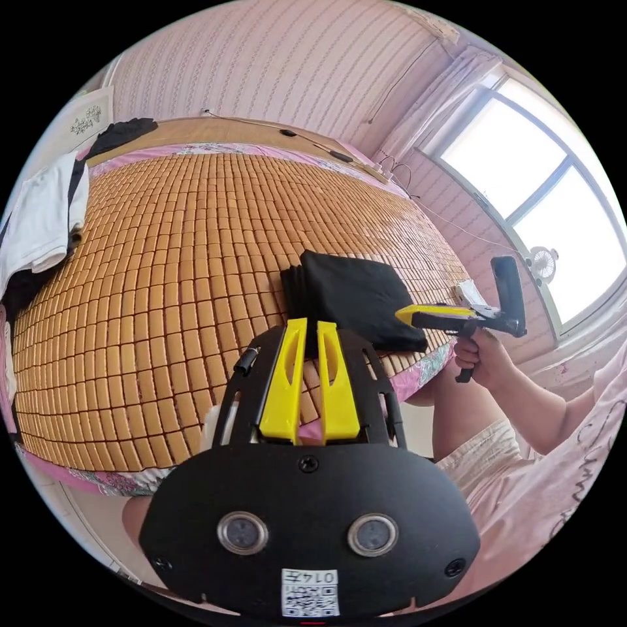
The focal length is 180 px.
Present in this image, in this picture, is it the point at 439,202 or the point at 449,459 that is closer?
the point at 449,459

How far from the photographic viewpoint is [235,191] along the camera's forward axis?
39.8 centimetres

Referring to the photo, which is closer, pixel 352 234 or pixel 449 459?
pixel 449 459

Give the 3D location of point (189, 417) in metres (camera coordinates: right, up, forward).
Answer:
(-0.158, -0.122, 0.179)

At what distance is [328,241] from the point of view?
0.433 m

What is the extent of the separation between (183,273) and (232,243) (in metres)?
0.119

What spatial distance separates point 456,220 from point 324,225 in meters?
1.599

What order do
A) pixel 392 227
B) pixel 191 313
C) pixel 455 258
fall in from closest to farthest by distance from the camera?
1. pixel 191 313
2. pixel 392 227
3. pixel 455 258

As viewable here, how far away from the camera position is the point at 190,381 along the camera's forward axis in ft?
0.654

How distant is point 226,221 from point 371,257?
371mm

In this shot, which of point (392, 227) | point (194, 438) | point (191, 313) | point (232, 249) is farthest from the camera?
point (392, 227)

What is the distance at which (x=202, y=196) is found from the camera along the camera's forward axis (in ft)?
1.131

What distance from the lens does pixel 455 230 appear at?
125.6 cm

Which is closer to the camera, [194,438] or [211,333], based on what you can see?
[194,438]

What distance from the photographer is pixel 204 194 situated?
1.146 ft

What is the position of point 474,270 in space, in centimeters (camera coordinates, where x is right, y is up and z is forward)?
(138.8, 43.5, 120.5)

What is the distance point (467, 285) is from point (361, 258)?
645mm

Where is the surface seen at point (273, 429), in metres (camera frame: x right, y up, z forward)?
(-0.015, -0.040, 0.060)

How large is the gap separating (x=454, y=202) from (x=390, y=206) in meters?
1.089

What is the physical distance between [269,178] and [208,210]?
0.264 meters

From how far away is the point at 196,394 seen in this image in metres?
0.195

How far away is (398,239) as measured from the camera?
0.608 meters

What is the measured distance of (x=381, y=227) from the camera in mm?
596
